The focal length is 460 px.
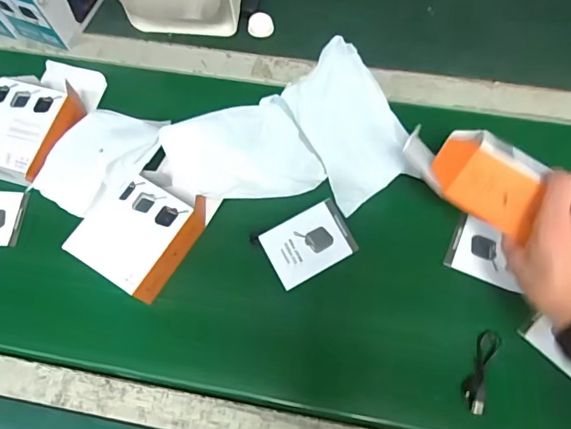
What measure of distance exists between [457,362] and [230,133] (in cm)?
36.8

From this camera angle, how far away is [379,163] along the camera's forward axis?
1.723 ft

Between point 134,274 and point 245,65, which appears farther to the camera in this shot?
point 245,65

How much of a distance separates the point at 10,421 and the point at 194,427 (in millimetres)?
196

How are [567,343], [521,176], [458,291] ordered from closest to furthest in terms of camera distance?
[567,343] → [521,176] → [458,291]

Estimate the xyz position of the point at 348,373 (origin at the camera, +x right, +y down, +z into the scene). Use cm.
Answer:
(7.3, 18.5, 52.9)

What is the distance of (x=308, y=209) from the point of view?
551 mm

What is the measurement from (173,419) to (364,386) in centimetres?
21.4

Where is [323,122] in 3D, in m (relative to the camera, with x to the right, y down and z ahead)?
(0.045, -0.109, 0.536)

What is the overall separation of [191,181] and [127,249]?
102 mm

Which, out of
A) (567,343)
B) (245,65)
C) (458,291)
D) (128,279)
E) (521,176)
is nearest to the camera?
(567,343)

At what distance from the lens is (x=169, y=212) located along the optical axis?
0.50m

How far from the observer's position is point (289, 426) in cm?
47.4

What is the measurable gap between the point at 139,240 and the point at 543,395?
462 mm

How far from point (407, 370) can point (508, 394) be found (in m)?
0.11

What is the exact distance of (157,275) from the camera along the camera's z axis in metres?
0.50

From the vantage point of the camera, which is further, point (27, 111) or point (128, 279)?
point (27, 111)

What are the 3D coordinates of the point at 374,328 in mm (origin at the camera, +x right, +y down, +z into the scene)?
(104, 134, 534)

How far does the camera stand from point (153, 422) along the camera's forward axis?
0.48 m

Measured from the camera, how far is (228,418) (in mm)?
480

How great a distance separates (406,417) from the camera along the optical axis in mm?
509

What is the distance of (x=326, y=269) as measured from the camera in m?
0.54
